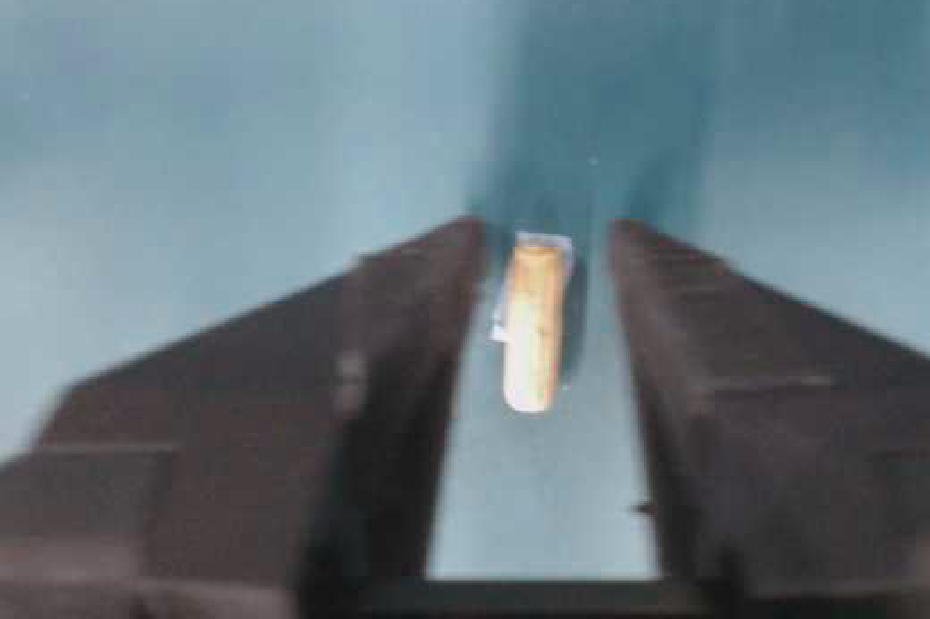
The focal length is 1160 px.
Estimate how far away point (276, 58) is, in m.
0.177
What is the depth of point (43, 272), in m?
0.188
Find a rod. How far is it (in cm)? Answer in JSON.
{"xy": [532, 317], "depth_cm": 17.8}
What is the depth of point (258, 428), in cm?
9.3
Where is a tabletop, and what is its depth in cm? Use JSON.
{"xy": [213, 29], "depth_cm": 17.6}
